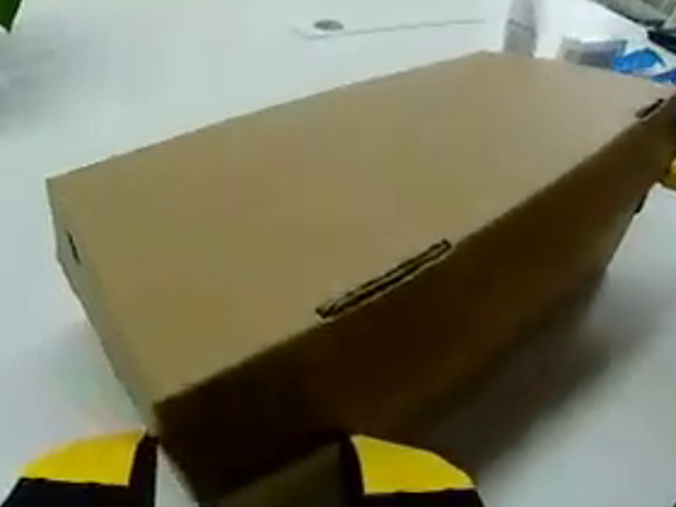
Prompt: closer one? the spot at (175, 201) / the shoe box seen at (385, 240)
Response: shoe box seen at (385, 240)

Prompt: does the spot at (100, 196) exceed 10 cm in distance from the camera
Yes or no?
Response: yes

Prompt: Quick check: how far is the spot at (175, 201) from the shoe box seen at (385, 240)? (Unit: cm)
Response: 6.8

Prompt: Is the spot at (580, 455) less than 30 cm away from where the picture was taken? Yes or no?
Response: yes

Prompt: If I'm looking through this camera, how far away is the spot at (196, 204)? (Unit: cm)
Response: 14.8

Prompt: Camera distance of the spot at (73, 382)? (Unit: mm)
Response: 226

